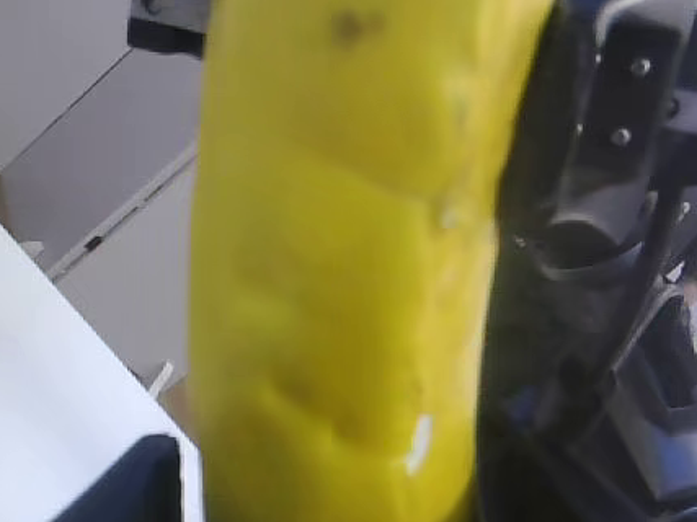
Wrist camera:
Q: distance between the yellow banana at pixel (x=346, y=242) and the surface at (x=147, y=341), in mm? 1983 millimeters
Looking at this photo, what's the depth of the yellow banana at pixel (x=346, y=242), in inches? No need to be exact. 3 inches
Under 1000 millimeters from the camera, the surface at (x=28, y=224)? no
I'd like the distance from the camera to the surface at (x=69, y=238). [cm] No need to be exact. 186 centimeters
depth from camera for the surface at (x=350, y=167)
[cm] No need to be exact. 9 centimeters
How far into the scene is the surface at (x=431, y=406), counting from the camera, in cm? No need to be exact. 9 centimeters
